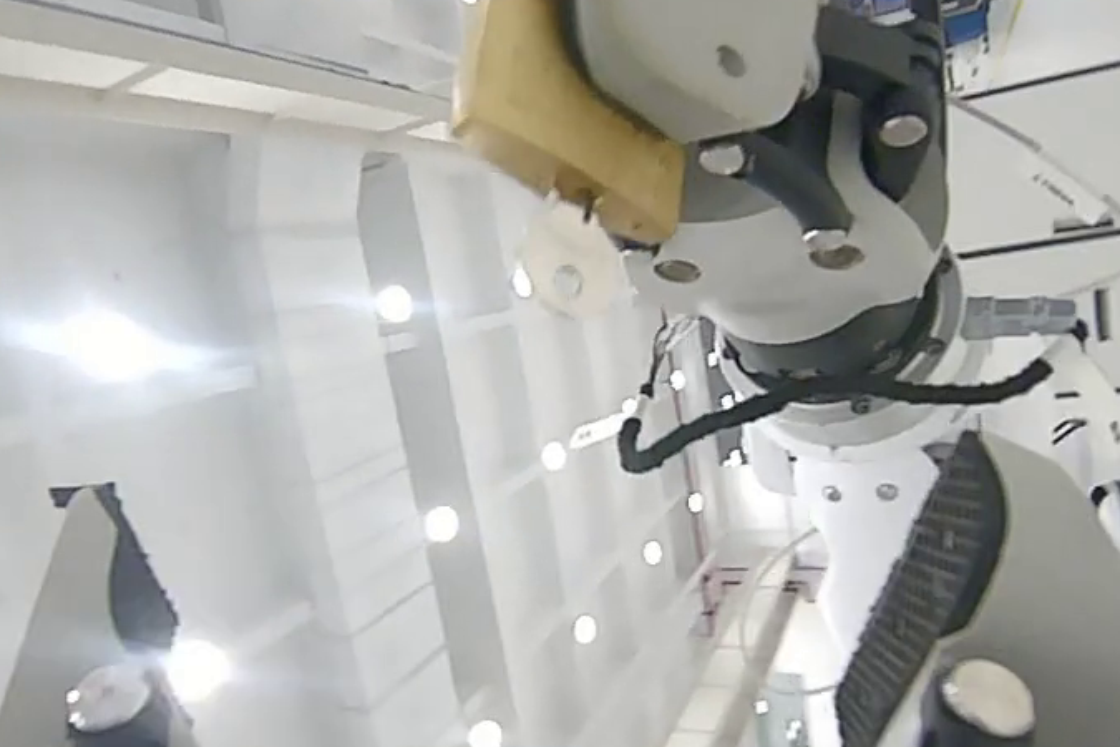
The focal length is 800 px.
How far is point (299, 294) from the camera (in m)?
4.285
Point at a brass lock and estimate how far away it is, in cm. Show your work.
Pixel: (560, 103)
Edges: (474, 11), (643, 243)
Apparent span = √((643 − 474)² + (243 − 11)²) = 287 px
Physical span ≈ 5.6 cm
Distance from the camera = focal length × physical span / apparent span = 800 × 5.6 / 287 = 15.6 cm
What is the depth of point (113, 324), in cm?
358.9
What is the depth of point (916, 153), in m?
0.197
